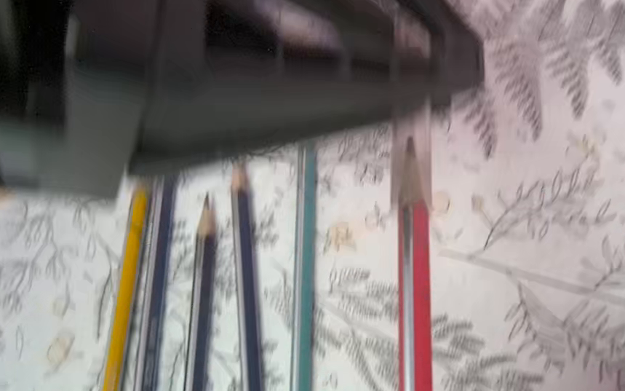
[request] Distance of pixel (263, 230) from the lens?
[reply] 214 millimeters
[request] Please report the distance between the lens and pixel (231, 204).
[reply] 226 millimeters
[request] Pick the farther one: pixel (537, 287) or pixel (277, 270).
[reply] pixel (277, 270)
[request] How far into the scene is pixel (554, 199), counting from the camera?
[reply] 170 millimeters
